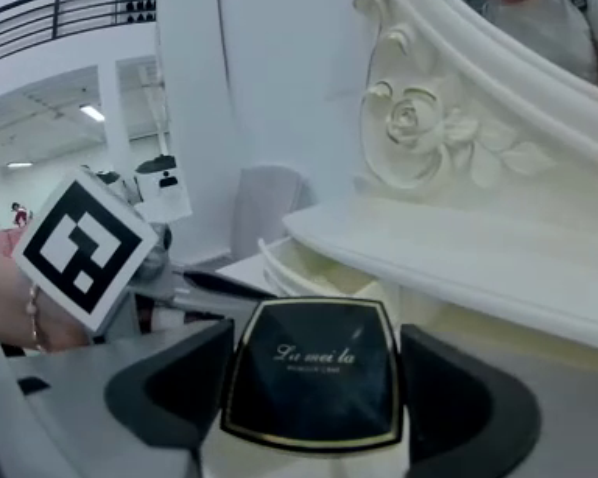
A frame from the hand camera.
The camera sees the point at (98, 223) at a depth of 0.11 m.
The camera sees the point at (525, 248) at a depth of 0.13 m.
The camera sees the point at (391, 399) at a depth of 0.09 m.
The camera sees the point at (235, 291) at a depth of 0.22 m.
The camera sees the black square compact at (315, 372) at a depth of 0.10 m.
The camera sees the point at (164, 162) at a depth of 1.90 m.
